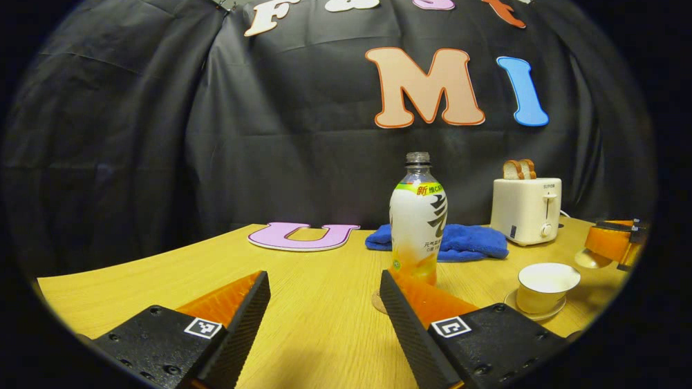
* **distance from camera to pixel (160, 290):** 230 mm
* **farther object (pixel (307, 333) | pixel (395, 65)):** Pixel (395, 65)
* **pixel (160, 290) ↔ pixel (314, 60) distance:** 883 mm
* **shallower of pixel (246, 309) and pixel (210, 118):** Pixel (246, 309)
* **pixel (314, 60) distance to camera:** 666 mm
